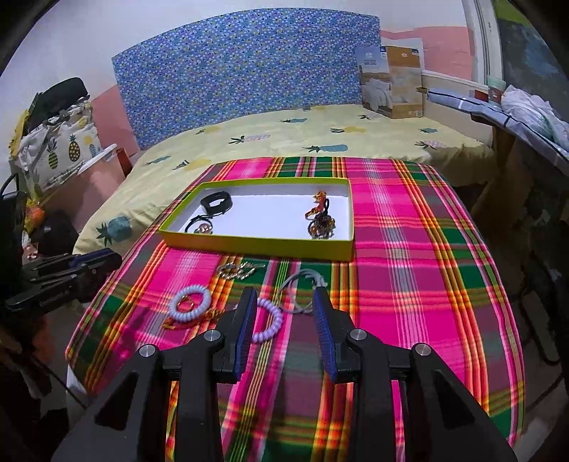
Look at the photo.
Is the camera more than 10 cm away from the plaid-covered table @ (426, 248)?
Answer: yes
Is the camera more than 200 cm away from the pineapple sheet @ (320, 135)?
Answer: no
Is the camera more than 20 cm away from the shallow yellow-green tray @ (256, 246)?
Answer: yes
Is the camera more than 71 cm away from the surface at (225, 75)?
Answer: yes
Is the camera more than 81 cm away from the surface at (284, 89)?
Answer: yes
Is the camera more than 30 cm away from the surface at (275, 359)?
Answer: no
